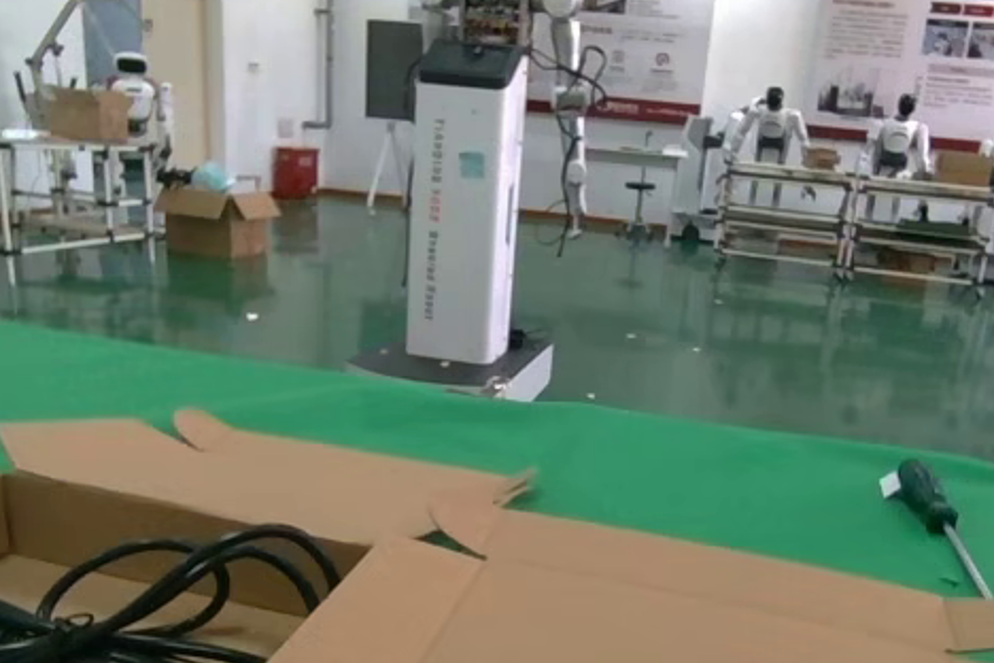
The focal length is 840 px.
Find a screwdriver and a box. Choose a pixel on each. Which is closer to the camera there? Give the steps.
Screwdriver: at (922, 494), depth: about 65.6 cm
Box: at (215, 226), depth: about 511.2 cm
Depths: 65.6 < 511.2
Closer: screwdriver
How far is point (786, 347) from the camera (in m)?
4.254
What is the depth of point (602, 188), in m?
6.642
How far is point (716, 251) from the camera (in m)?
6.211
